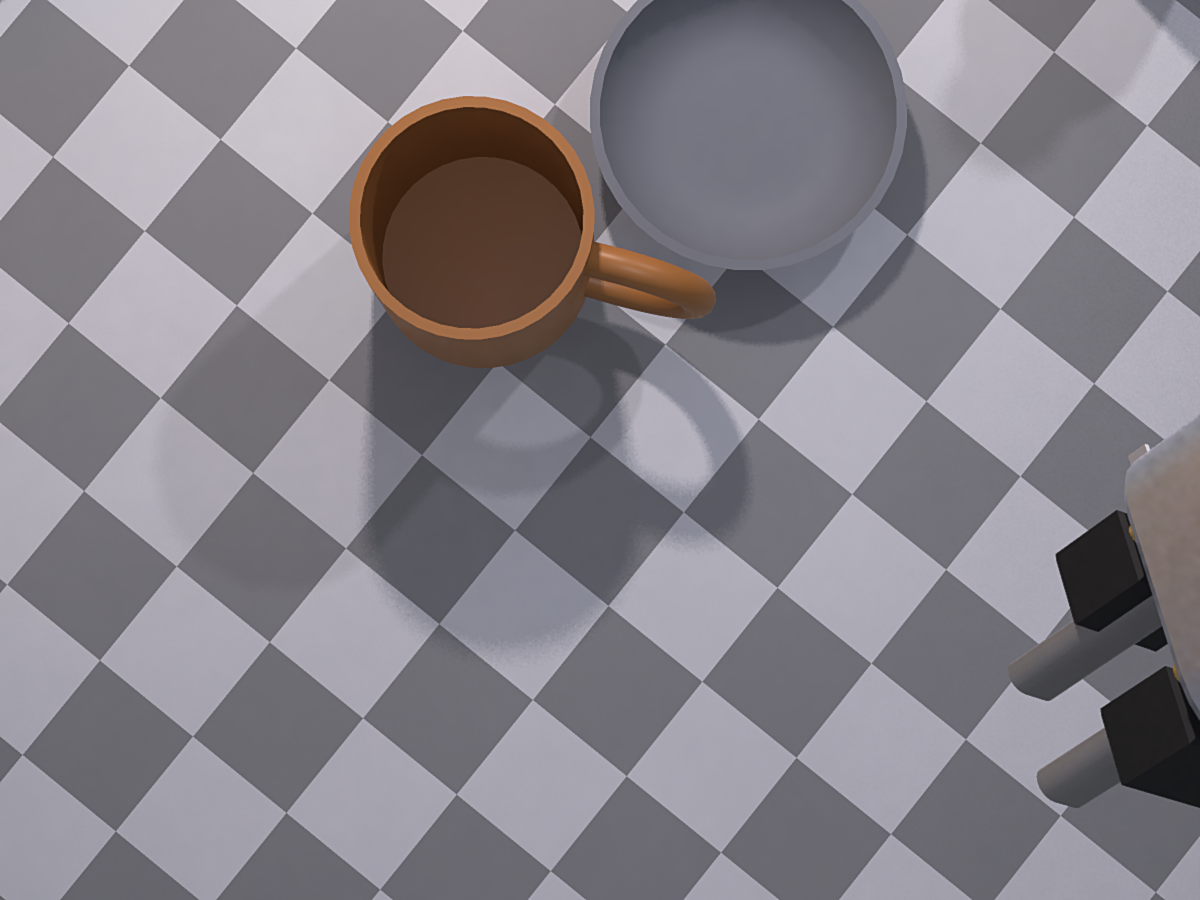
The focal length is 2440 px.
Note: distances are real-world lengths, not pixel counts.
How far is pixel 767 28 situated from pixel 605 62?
0.174 ft

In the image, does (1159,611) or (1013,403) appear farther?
(1013,403)

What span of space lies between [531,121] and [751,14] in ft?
0.342

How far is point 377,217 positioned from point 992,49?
193 millimetres

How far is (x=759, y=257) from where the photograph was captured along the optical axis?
0.709 metres

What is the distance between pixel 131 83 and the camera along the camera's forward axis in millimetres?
732

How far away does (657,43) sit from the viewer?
723 millimetres

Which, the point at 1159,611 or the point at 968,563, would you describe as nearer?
the point at 1159,611

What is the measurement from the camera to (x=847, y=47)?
721mm

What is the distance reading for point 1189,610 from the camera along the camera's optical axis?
18.95 inches

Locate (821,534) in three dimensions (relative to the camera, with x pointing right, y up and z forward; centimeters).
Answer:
(6.6, -2.5, 72.4)

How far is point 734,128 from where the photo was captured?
72.7 centimetres

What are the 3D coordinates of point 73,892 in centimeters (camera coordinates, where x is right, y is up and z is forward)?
(-15.5, -13.0, 71.5)

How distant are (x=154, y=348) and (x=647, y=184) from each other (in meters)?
0.155

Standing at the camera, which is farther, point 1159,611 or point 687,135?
point 687,135

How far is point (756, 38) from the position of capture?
729mm

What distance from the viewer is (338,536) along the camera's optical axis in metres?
0.723
